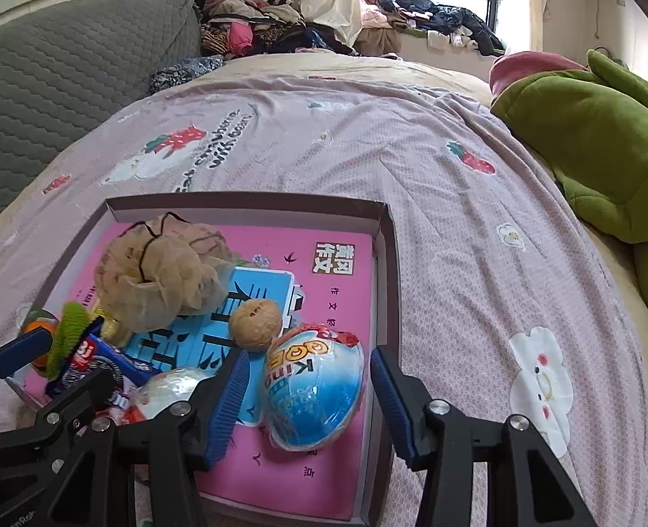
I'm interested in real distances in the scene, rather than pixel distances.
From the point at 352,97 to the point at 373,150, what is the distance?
232 millimetres

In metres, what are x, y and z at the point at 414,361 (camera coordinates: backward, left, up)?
(-0.166, -0.058, -0.062)

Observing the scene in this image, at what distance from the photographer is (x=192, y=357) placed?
165 mm

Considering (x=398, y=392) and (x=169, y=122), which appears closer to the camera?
(x=398, y=392)

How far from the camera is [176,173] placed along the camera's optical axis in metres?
0.314

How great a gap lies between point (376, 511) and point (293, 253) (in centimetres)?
18.5

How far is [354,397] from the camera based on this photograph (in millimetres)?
106

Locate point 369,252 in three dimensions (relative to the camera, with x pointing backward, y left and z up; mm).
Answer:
(-222, -36, 9)

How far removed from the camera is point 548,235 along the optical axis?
245 mm

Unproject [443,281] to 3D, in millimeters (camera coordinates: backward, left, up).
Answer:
(-209, -94, -13)

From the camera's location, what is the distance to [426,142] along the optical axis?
358mm

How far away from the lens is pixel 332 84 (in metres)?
0.546

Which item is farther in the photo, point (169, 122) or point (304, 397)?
point (169, 122)

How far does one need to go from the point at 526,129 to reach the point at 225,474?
652 mm

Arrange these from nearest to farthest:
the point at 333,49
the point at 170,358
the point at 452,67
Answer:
the point at 170,358 → the point at 333,49 → the point at 452,67

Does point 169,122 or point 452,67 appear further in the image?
point 452,67

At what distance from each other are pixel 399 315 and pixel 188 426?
0.122 meters

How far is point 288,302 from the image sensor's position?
7.67 inches

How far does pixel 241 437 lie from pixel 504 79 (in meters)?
0.742

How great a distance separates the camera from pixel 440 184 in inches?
11.54

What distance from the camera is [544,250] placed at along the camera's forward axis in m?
0.229

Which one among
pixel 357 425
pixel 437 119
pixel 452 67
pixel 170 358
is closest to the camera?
pixel 357 425

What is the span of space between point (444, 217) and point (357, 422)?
203 mm
